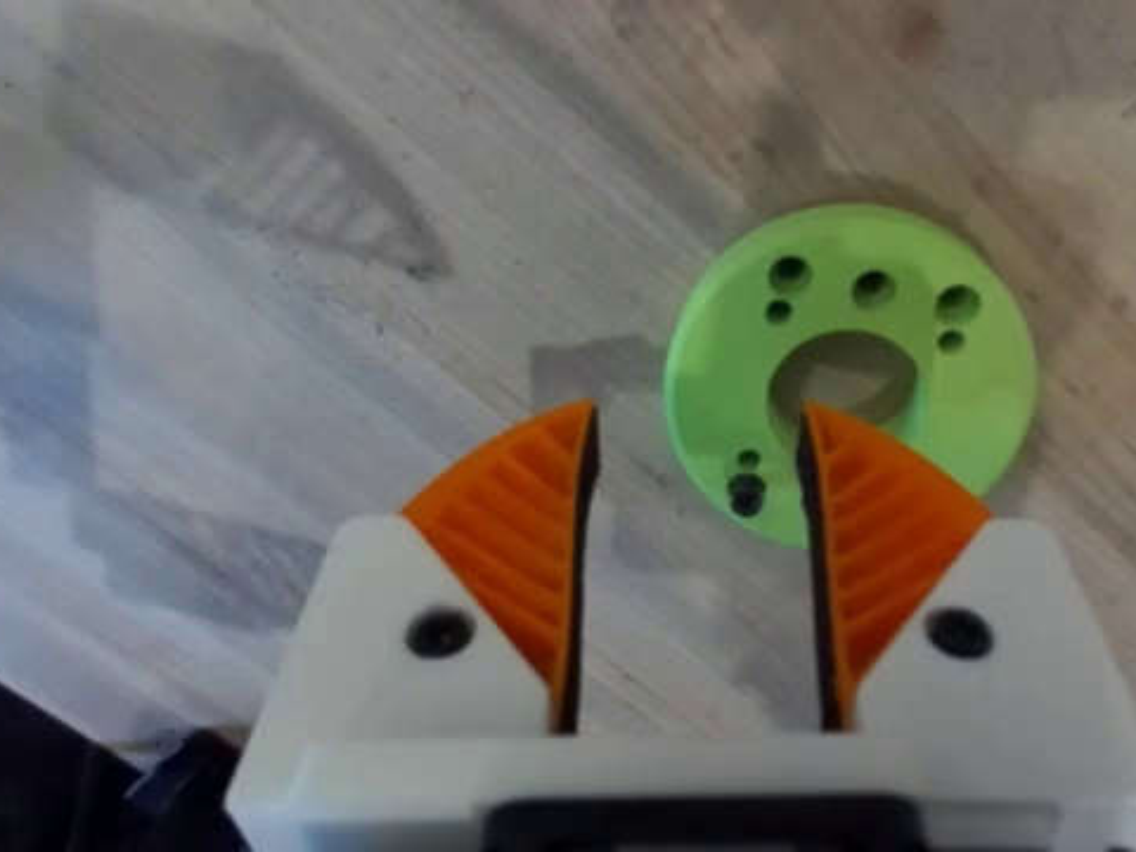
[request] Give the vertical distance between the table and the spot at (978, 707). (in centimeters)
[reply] 13.9
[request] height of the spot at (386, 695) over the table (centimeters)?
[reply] 14.3
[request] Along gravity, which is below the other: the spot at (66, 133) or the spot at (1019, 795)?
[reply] spot at (66, 133)
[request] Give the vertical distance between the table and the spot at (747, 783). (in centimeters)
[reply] 15.7
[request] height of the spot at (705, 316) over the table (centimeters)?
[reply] 2.2
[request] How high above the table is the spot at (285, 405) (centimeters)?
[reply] 0.0
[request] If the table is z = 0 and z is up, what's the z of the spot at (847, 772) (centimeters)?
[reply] 15.3
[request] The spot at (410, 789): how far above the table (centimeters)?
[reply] 15.7
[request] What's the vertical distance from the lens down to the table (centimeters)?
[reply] 21.9
